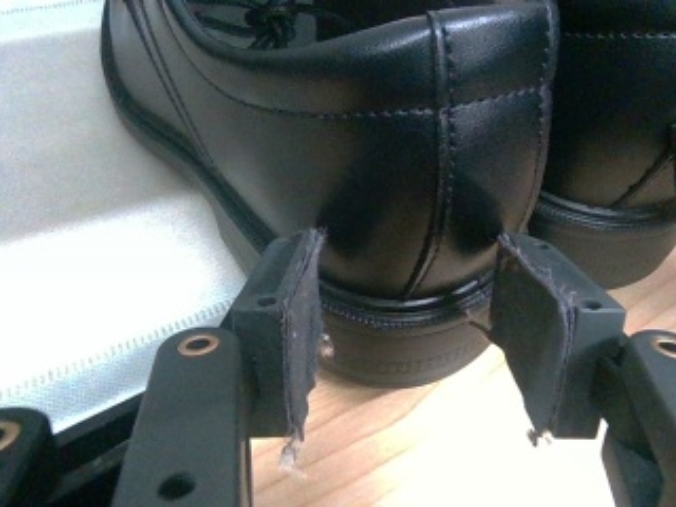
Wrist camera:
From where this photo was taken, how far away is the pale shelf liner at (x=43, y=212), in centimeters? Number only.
18.3
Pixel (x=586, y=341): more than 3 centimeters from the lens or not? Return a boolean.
true
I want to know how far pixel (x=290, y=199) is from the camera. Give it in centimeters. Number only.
9.9
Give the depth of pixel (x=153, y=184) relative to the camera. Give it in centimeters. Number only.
19.3
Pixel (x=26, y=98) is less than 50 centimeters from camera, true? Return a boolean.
true
